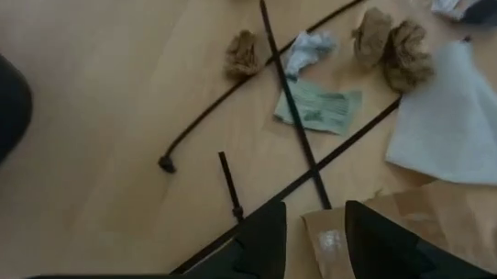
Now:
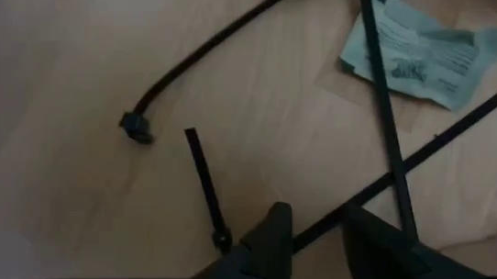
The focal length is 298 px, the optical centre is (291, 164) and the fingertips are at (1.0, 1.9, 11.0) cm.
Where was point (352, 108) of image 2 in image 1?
[284, 140]
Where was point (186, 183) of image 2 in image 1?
[197, 191]
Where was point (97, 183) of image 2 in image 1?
[148, 197]
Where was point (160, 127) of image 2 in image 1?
[178, 162]
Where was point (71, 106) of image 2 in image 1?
[131, 158]
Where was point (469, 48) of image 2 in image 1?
[344, 101]
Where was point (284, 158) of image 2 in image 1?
[250, 170]
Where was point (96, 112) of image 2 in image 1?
[144, 159]
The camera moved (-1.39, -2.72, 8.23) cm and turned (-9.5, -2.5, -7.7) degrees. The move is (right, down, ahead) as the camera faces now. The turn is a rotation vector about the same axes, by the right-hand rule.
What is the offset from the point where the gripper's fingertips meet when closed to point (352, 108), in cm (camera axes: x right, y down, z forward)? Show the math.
In image 1: (284, 140)
Lens distortion: small
With the camera's turn undone = (284, 140) rotated by (9.5, 2.5, 7.7) degrees = (304, 89)
Shift in x = 304 − 352 = -48 px
Pixels from centre = 304 − 291 = 13 px
Depth = (focal length × move right − pixels from centre × move ahead) / shift = (298 × (-1.39) − 13 × 8.23) / (-48) = (-414.22 − 106.99) / (-48) = -521.21 / (-48) = 10.9 cm
Right of the camera = (x − centre x) × depth / focal length = (352 − 291) × 10.9 / 298 = 2.2 cm
Down from the camera = (y − centre y) × depth / focal length = (108 − 164) × 10.9 / 298 = -2.0 cm
Offset = (right, down, depth) − fingertips = (2.2, -2.0, 10.9) − (1.0, 1.9, 11.0) = (1.2, -3.9, -0.1) cm
Would the fingertips close on that exact spot? no
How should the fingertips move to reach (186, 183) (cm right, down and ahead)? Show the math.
In image 1: (197, 191)
Lens distortion: small
With the camera's turn undone = (197, 191) rotated by (9.5, 2.5, 7.7) degrees = (211, 130)
Shift in y = 130 − 183 = -53 px
Pixels from centre = 130 − 164 = -34 px
Depth = (focal length × move down − pixels from centre × move ahead) / shift = (298 × (-2.72) − (-34) × 8.23) / (-53) = (-810.56 − (-279.82)) / (-53) = -530.74 / (-53) = 10.0 cm
Right of the camera = (x − centre x) × depth / focal length = (186 − 291) × 10.0 / 298 = -3.5 cm
Down from the camera = (y − centre y) × depth / focal length = (183 − 164) × 10.0 / 298 = 0.6 cm
Offset = (right, down, depth) − fingertips = (-3.5, 0.6, 10.0) − (1.0, 1.9, 11.0) = (-4.5, -1.3, -1.0) cm
Would the fingertips close on that exact spot? maybe
